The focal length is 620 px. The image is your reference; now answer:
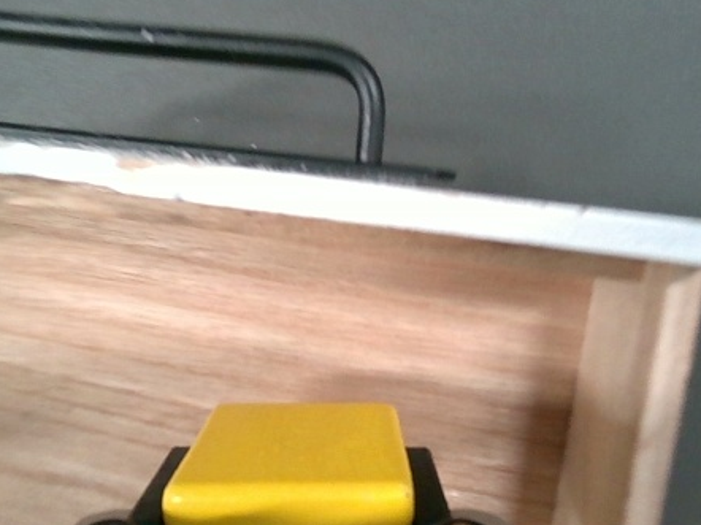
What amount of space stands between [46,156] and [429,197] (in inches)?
3.55

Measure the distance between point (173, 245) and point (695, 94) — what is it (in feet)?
0.82

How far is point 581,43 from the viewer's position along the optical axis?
292mm

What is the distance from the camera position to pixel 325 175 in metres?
0.14

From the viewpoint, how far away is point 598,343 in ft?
0.64

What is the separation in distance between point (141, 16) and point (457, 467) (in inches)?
9.86

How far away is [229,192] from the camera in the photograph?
5.39 inches

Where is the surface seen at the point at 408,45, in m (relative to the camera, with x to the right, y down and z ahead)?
(0.027, -0.104, 0.294)

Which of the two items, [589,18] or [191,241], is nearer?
[191,241]

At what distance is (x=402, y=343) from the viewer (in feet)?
0.70

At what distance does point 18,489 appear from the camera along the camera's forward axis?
0.737 feet

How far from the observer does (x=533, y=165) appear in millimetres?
304

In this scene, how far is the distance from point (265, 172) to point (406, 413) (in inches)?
4.52

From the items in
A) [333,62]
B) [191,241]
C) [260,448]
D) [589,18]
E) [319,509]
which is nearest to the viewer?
[319,509]

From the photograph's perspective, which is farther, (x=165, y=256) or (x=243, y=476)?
(x=165, y=256)

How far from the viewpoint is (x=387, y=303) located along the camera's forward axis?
21.0 centimetres

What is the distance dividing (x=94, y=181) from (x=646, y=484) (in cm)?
15.8

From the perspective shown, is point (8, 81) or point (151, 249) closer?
point (151, 249)

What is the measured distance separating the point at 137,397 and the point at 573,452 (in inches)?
6.02

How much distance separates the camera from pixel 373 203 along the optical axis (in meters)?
0.14

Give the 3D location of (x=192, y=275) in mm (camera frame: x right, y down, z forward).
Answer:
(-54, 4, 210)

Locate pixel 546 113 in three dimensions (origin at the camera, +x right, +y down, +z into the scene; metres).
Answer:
(0.094, -0.072, 0.299)

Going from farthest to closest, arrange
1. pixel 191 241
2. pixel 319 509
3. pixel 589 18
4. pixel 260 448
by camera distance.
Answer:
pixel 589 18
pixel 191 241
pixel 260 448
pixel 319 509
